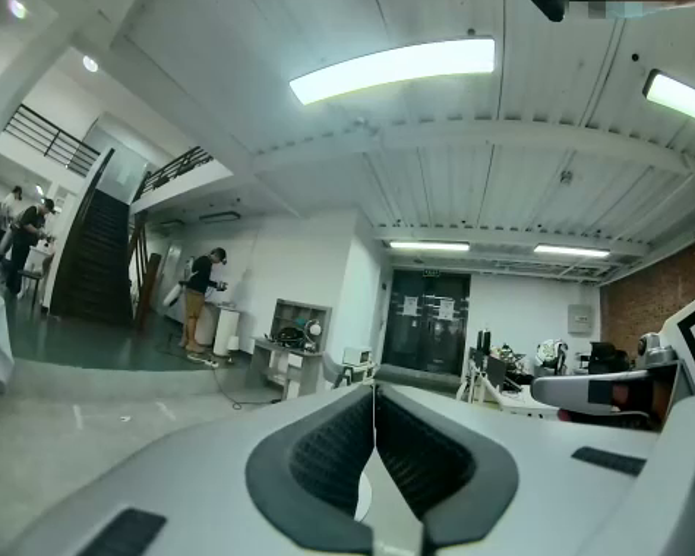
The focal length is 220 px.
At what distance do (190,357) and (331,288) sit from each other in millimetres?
2263

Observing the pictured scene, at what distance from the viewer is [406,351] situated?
5.347m

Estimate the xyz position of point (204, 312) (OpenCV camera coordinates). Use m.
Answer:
(-2.514, 0.591, 3.576)

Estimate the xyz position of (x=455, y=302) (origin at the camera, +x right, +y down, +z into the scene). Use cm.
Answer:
(272.7, 61.7, 518.2)

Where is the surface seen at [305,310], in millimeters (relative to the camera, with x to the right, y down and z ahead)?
(-633, 487, 3274)

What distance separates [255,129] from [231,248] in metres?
2.868

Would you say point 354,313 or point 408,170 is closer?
point 408,170

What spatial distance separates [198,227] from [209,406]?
4.929 metres

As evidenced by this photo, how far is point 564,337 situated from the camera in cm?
385.3

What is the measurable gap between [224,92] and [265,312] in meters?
3.091

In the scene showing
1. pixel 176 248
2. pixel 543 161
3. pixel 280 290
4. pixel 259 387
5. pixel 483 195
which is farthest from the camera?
pixel 176 248

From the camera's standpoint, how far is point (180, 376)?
6.919 ft

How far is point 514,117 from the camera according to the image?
4.573 feet

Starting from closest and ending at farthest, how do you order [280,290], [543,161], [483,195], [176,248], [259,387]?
[543,161]
[483,195]
[259,387]
[280,290]
[176,248]

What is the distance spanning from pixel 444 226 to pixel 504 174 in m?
1.629

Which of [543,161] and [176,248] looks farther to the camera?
[176,248]

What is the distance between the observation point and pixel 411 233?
3.983m

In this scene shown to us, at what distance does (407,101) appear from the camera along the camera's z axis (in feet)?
5.251

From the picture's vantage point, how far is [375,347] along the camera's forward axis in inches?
205.56

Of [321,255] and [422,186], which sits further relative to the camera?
[321,255]

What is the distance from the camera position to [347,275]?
337.7 centimetres

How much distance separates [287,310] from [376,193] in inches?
88.03

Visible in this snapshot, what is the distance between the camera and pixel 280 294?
11.928ft
